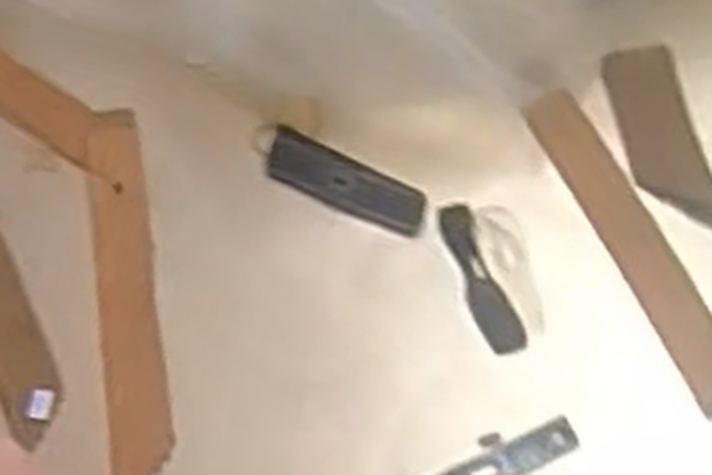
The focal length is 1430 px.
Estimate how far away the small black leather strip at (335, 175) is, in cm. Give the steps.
Endpoints: (267, 147), (425, 224)
Physical size ≈ 5.3 cm
Size in the image = √((425 - 267)² + (224 - 147)²) = 176 px
Distance from the camera = focal length × physical size / size in the image = 1430 × 5.3 / 176 = 43.1 cm
